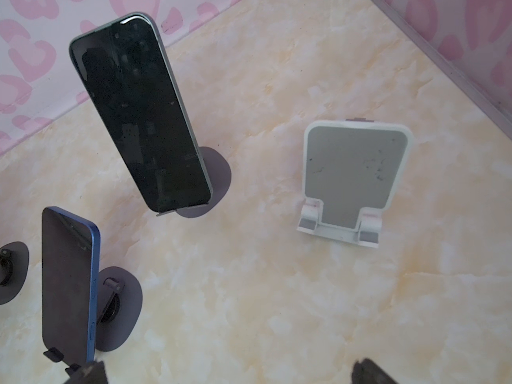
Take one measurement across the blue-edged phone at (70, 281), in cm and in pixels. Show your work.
Actual size ≈ 14.6 cm
Endpoints: (70, 213), (70, 366)
Size in pixels = 366 - 213 = 153 px
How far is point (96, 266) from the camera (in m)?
0.229
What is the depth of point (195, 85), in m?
0.369
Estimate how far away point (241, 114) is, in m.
0.326
